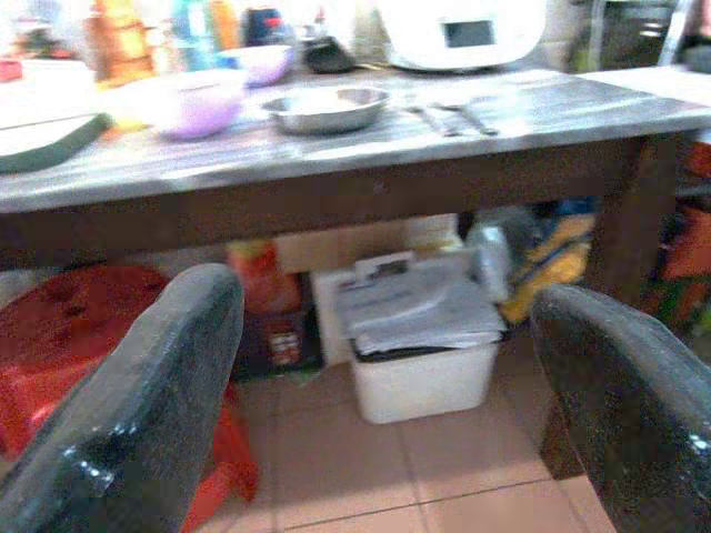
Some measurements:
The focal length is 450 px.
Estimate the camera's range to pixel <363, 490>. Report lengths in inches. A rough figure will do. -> 36 inches
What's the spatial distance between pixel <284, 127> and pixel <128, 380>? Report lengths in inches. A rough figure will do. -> 20 inches
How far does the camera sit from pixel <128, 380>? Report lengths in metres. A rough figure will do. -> 0.06 metres
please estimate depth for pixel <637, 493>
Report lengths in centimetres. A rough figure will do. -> 7 centimetres
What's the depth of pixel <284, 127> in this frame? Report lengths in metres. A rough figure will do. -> 0.53 metres
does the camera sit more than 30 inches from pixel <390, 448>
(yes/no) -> Yes
